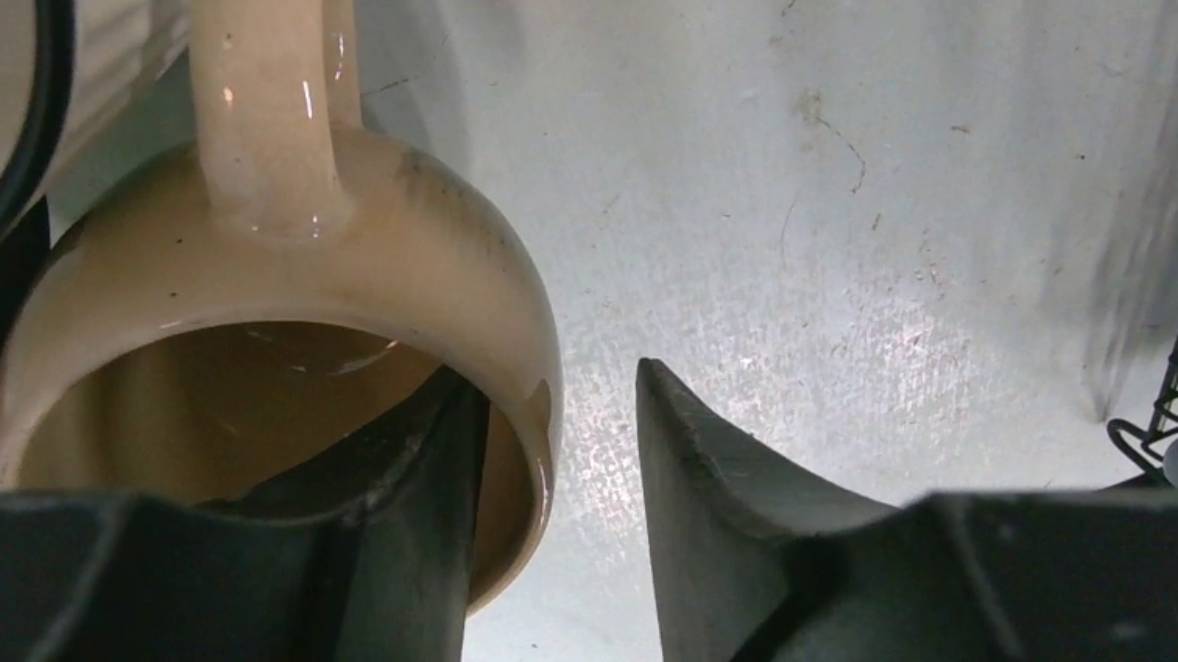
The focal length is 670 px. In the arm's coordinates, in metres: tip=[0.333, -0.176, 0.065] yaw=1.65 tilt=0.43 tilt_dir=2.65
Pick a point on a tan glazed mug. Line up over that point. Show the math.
Tan glazed mug: at (295, 268)
Where the gripper would land: (517, 259)
Offset right in the picture ≈ -0.044 m
Offset up in the picture ≈ 0.047 m
Picture right, in the arm's axes = (cos(yaw), sin(yaw)) = (cos(1.65), sin(1.65)) = (-0.079, 0.997)
Picture up, in the arm's axes = (-sin(yaw), cos(yaw)) = (-0.997, -0.079)
Move = offset right × picture right + offset up × picture up = -0.044 × (-0.079, 0.997) + 0.047 × (-0.997, -0.079) = (-0.043, -0.048) m
New position = tip + move = (0.333, -0.176) + (-0.043, -0.048) = (0.290, -0.224) m
Distance to move = √((-0.043)² + (-0.048)²) = 0.064 m
Lined up before the move (within 0.02 m)? 0.064 ≥ 0.02, so no
